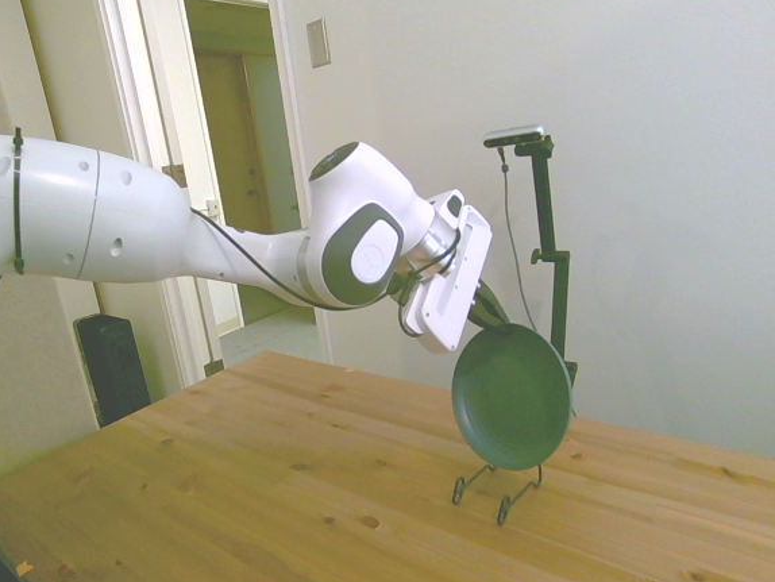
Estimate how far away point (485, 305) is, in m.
0.693
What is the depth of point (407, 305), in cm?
61.5
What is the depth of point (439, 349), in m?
0.638
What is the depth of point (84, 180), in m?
0.407
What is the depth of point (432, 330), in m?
0.616
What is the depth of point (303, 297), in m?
0.602
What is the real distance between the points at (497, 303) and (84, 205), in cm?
51.0
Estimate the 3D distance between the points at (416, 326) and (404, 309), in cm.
2.4
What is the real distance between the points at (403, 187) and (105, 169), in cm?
29.9
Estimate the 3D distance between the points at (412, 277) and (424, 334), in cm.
6.8
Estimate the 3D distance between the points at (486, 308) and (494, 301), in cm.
2.1
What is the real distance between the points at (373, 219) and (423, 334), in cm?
16.2
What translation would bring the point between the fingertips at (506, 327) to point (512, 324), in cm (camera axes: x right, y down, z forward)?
0.4, -0.4, -1.0
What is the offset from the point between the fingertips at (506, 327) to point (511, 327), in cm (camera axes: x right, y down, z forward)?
0.1, -0.1, -1.3
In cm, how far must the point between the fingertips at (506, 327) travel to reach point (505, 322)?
2.2
